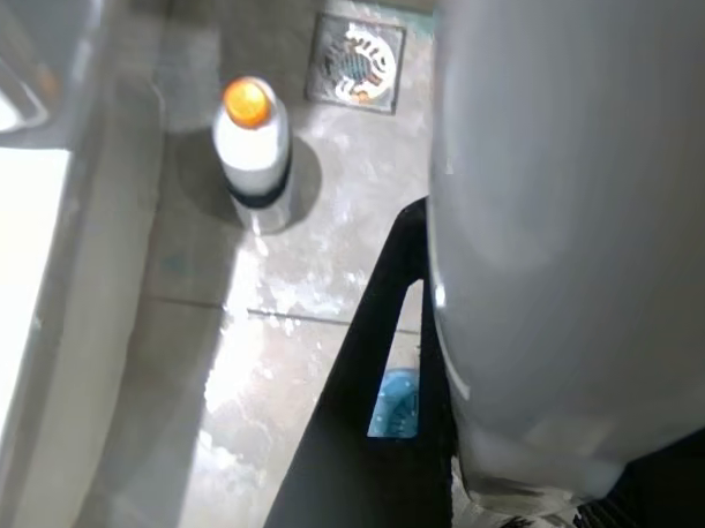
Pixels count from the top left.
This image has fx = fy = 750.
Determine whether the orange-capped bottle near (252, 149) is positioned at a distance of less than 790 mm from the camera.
Yes.
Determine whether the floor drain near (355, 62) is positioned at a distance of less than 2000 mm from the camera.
Yes.
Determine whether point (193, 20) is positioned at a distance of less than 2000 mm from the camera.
Yes.
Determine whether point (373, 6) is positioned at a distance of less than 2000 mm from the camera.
Yes.
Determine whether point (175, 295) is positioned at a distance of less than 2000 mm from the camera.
Yes.
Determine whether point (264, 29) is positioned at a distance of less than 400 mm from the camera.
No.
